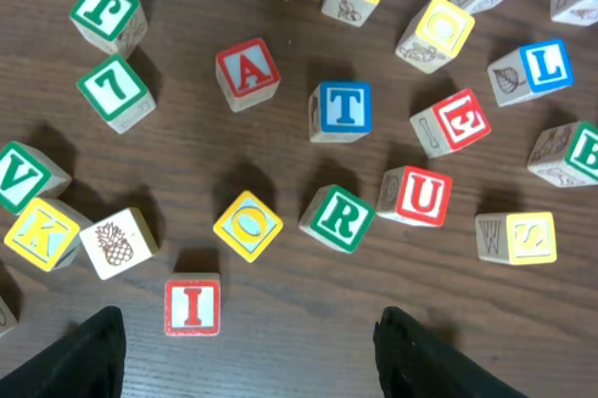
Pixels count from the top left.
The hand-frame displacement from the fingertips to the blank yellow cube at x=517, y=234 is 16.0 cm to the right, 5.3 cm down and 12.7 cm forward.
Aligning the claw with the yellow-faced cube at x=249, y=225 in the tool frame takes 0.1 cm to the right and 4.2 cm down.
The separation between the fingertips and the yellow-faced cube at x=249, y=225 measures 12.5 cm.
